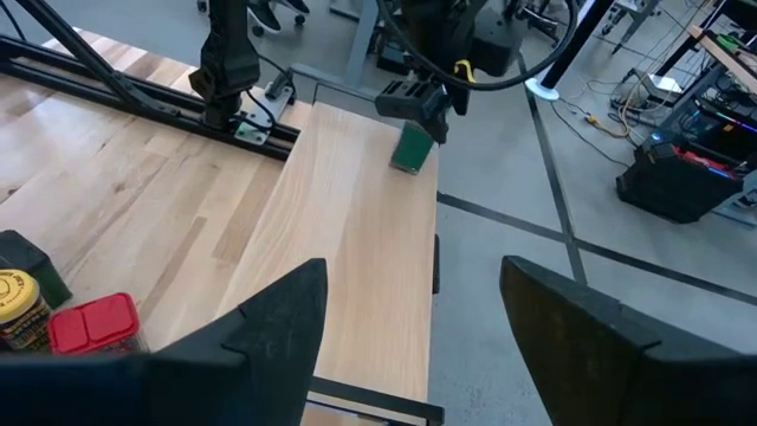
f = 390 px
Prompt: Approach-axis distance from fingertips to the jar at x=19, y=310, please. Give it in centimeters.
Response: 18.0 centimeters along the approach axis.

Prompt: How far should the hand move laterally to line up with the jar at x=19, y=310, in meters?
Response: Around 0.318 meters left.

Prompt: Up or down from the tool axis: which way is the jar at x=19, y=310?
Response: It's down in the gripper's frame.

